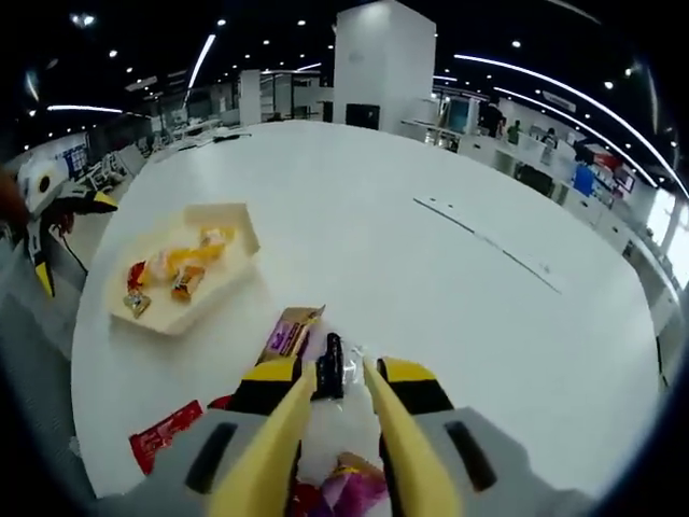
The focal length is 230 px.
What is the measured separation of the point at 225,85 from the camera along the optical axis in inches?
161.75

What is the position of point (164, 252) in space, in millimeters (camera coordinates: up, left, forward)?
(9, 202, 201)

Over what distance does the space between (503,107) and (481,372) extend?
22.165ft

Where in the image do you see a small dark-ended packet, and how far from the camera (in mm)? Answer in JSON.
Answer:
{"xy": [329, 372], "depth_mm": 141}

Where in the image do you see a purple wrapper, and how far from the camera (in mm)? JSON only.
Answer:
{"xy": [289, 332], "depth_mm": 155}

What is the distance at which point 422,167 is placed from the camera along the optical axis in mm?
553

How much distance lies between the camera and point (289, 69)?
4.533 m

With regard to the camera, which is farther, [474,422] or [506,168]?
[506,168]

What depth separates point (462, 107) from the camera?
5.310 feet

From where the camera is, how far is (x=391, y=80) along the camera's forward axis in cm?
206.8

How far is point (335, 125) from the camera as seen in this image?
1190 millimetres

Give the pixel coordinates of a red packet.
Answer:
(164, 434)

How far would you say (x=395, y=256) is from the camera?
25.3cm

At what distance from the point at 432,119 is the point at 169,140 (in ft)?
18.311

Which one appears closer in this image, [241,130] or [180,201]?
[180,201]

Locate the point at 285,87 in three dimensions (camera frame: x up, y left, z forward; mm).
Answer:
(4794, 1545, 4819)

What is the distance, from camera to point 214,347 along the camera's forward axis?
0.510 feet

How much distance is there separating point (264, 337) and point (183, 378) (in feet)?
0.264

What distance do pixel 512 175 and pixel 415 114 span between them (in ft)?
4.665

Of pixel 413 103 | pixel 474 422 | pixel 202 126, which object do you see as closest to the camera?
pixel 474 422
